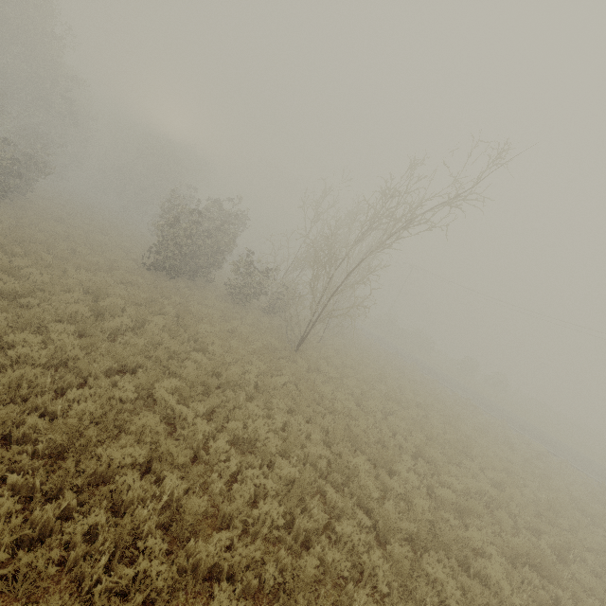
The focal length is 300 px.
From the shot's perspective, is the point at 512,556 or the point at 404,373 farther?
the point at 404,373

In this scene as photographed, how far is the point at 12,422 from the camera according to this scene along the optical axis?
525 cm

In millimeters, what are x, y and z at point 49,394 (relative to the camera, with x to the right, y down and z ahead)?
(-4941, 1782, 5910)

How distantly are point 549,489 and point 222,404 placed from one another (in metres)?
14.3

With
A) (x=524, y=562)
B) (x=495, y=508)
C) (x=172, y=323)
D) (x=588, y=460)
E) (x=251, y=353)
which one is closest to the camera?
(x=524, y=562)

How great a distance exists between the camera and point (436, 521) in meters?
7.54

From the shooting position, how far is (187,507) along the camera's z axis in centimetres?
476

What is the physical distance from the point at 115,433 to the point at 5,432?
1.66 meters

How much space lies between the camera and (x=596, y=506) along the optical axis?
12969mm

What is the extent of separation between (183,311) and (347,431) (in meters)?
8.55

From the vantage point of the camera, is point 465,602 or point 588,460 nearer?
point 465,602

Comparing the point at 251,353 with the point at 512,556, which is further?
the point at 251,353

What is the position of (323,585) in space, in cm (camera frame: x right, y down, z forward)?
(34, 471, 505)

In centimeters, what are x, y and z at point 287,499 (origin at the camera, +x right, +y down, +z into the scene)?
(-32, 397, 612)

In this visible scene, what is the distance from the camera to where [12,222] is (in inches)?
654

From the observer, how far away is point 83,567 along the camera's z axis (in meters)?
3.81

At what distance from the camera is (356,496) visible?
716 cm

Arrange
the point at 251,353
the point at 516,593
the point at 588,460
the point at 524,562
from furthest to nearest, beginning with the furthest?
the point at 588,460 → the point at 251,353 → the point at 524,562 → the point at 516,593

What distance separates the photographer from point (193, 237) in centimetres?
1944

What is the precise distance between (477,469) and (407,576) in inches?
291

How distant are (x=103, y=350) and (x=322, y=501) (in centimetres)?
661
